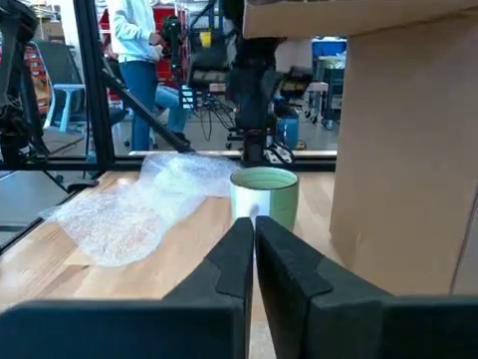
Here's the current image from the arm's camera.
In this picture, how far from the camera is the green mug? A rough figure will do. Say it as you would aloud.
Three hundred ninety-eight millimetres.
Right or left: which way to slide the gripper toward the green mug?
Right.
